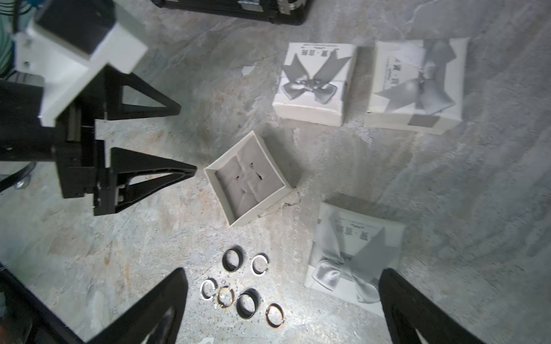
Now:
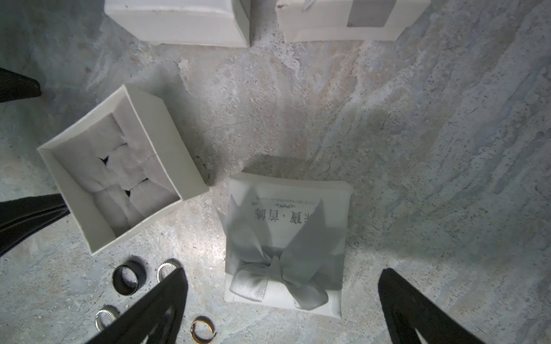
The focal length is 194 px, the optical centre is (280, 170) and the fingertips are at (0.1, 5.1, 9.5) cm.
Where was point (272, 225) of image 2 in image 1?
[347, 238]
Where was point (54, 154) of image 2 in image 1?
[214, 173]
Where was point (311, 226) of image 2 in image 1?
[374, 244]
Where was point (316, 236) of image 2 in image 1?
[377, 251]
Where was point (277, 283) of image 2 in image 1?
[347, 278]
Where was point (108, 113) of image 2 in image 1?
[242, 146]
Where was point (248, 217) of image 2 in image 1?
[331, 229]
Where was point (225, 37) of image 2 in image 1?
[329, 121]
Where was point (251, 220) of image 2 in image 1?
[333, 231]
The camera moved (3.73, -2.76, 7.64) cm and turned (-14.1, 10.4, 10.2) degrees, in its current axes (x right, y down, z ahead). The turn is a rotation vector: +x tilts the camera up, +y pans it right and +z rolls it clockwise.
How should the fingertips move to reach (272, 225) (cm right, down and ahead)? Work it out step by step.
Match in image 1: (347, 238)
Lens distortion: small
Without the rotation = (347, 238) rotated by (14.1, -10.4, -10.2) degrees = (313, 177)
Parallax in y = 177 - 225 = -48 px
Pixels from centre = 177 - 170 = 7 px
Depth = (focal length * move down - pixels from centre * move ahead) / parallax = (194 * (-2.76) - 7 * 7.64) / (-48) = (-535.44 - 53.48) / (-48) = -588.92 / (-48) = 12.3 cm
Right of the camera: about -0.5 cm
Down from the camera: about 3.3 cm
Offset = (right, down, depth) - fingertips = (-0.5, 3.3, 12.3) - (0.1, 5.1, 9.5) = (-0.6, -1.8, 2.8) cm
Would the fingertips close on that exact spot? no
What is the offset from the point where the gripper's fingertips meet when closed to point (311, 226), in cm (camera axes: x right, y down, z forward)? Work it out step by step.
Match in image 1: (374, 244)
Lens distortion: small
Without the rotation = (374, 244) rotated by (14.1, -10.4, -10.2) degrees = (336, 178)
Parallax in y = 178 - 226 = -48 px
Pixels from centre = 178 - 170 = 8 px
Depth = (focal length * move down - pixels from centre * move ahead) / parallax = (194 * (-2.76) - 8 * 7.64) / (-48) = (-535.44 - 61.12) / (-48) = -596.56 / (-48) = 12.4 cm
Right of the camera: about 2.0 cm
Down from the camera: about 3.4 cm
Offset = (right, down, depth) - fingertips = (2.0, 3.4, 12.4) - (0.1, 5.1, 9.5) = (1.9, -1.7, 2.9) cm
Would the fingertips close on that exact spot? no
